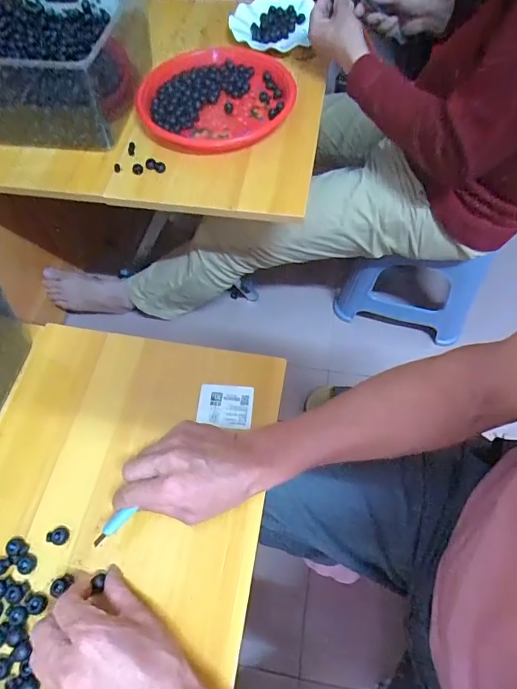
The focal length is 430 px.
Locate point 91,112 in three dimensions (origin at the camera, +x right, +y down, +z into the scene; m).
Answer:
(-0.237, -0.329, 0.615)

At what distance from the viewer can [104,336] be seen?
0.53 metres

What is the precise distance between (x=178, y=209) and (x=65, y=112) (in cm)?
20.3

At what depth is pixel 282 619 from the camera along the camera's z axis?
802 mm

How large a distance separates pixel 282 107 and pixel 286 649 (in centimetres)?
92.5

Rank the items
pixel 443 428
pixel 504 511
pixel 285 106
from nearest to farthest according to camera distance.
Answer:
pixel 504 511
pixel 443 428
pixel 285 106

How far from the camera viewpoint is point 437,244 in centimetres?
77.1

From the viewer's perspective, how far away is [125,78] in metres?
0.69

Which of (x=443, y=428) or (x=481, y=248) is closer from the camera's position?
(x=443, y=428)

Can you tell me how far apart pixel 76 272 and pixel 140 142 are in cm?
46.2

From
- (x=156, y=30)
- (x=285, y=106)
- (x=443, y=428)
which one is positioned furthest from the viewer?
(x=156, y=30)

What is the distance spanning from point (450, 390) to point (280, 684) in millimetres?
673

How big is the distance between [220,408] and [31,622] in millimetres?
251

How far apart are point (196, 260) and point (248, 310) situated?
1.033 ft

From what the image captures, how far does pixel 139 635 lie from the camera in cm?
31.9

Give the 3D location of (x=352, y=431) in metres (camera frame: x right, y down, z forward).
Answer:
(0.087, 0.081, 0.401)

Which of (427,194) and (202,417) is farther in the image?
(427,194)

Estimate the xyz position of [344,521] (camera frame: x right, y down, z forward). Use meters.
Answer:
(0.098, 0.204, 0.497)

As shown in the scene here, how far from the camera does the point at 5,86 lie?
627mm

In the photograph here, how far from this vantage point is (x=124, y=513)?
15.35 inches

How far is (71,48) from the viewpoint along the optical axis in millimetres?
756

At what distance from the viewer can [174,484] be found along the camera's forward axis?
14.39 inches

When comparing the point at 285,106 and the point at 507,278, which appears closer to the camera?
the point at 285,106
